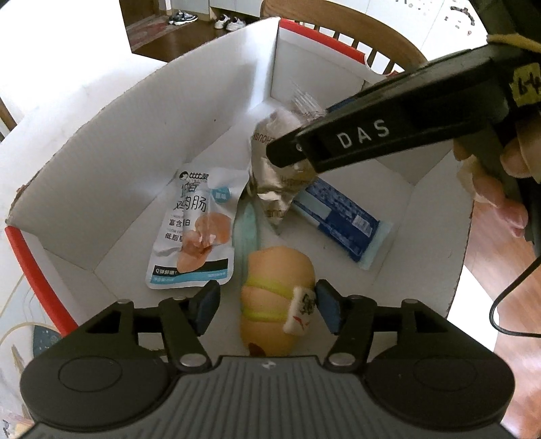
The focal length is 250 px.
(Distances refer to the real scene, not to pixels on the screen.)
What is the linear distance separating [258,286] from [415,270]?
0.327ft

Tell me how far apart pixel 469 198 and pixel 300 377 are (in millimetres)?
140

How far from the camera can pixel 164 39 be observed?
159.2 cm

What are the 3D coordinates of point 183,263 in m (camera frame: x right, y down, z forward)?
(-0.062, 0.024, 0.178)

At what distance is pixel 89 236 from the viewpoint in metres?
0.154

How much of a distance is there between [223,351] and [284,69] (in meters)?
0.263

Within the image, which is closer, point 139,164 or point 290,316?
point 290,316

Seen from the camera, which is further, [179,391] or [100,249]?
[100,249]

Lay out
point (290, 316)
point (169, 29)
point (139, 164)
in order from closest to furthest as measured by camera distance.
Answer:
point (290, 316), point (139, 164), point (169, 29)

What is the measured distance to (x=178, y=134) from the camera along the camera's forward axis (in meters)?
0.183

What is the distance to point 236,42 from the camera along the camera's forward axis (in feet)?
0.527

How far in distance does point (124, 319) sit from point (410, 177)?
0.864ft

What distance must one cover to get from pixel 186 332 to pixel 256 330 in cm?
5.4

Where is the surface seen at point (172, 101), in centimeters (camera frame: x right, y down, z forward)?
(-6.7, -9.2, 15.3)

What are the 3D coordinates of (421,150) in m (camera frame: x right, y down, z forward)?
(0.142, -0.075, 0.195)

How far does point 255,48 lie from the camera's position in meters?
0.184

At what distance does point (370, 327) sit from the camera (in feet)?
0.248

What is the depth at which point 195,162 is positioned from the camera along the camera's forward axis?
0.688 ft

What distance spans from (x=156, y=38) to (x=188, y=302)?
8.132ft

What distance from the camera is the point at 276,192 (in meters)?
0.177

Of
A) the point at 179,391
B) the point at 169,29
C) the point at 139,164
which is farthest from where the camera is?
the point at 169,29

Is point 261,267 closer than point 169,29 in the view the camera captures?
Yes

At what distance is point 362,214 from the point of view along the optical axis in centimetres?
20.4
